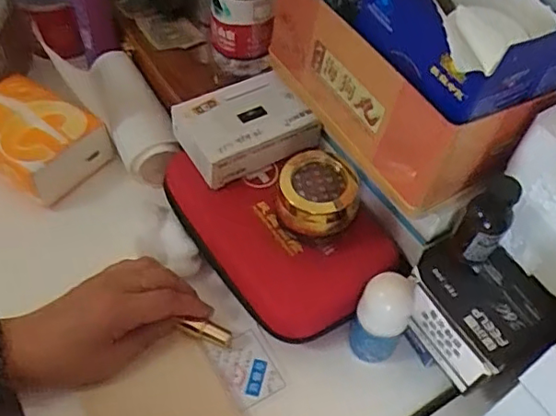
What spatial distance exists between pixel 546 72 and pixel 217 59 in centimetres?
32.3

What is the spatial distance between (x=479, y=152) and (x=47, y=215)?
1.264ft

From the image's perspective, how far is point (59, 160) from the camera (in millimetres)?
524

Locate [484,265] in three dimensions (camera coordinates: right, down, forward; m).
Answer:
(0.148, 0.041, 0.412)

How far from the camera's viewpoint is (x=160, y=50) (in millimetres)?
590

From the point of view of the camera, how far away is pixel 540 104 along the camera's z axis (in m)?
0.375

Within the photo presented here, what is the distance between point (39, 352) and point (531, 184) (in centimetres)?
35.7

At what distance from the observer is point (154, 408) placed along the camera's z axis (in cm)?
42.5

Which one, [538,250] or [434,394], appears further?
[434,394]

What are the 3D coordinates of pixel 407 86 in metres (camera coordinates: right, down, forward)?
(0.082, -0.078, 0.366)

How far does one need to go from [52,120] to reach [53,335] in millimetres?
221

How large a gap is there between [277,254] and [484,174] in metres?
0.175

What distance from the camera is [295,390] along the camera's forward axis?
1.469 feet

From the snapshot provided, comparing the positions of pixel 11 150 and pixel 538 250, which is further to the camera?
pixel 11 150

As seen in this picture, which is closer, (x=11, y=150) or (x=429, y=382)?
(x=429, y=382)

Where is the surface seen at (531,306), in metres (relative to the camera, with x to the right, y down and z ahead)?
(0.178, 0.069, 0.402)

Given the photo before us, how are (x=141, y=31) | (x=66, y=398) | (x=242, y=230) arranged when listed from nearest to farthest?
(x=66, y=398), (x=242, y=230), (x=141, y=31)

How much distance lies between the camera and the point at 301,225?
444mm

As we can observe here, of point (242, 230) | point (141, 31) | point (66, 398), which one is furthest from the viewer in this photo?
point (141, 31)

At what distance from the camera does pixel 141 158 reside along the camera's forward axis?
1.723 ft

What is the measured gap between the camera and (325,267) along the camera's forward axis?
1.519 feet

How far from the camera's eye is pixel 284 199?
43.1 cm

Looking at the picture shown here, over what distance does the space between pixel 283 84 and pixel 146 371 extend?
0.271 metres
